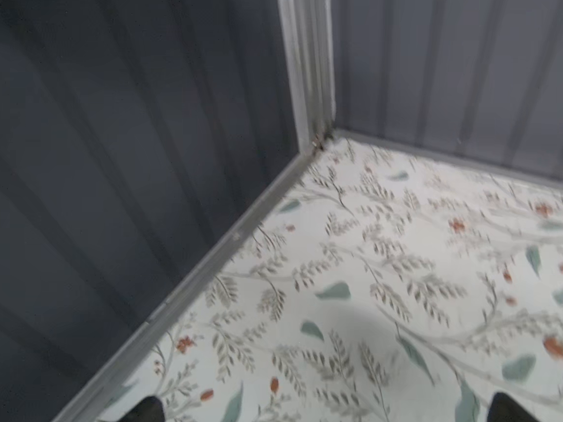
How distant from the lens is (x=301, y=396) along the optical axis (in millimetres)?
233

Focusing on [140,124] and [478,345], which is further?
[140,124]

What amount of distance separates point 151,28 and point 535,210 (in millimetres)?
392

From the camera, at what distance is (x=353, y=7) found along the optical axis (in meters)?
0.389

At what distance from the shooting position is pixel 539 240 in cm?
28.2

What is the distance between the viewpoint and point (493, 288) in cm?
25.9

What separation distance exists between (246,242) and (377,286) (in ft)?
0.461

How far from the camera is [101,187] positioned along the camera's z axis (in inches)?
11.81

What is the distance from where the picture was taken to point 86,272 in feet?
1.015

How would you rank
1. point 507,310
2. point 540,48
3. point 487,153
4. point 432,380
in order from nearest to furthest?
point 432,380, point 507,310, point 540,48, point 487,153

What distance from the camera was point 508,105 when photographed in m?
0.347

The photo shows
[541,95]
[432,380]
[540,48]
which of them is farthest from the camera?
[541,95]

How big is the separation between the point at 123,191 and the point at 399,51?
0.334 meters

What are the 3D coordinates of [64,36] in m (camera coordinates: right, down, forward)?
(-0.146, -0.111, 0.249)

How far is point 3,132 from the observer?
238 millimetres

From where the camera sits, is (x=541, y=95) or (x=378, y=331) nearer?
(x=378, y=331)

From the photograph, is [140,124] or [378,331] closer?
[378,331]

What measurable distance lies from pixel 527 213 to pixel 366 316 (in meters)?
0.200

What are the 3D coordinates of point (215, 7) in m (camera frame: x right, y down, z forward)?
(-0.061, -0.184, 0.334)

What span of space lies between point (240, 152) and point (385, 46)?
21.5 cm

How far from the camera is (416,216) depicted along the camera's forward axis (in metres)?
0.328

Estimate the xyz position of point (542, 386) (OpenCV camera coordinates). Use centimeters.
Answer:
(18.3, 11.6, 20.5)

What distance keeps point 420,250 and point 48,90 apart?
0.316m
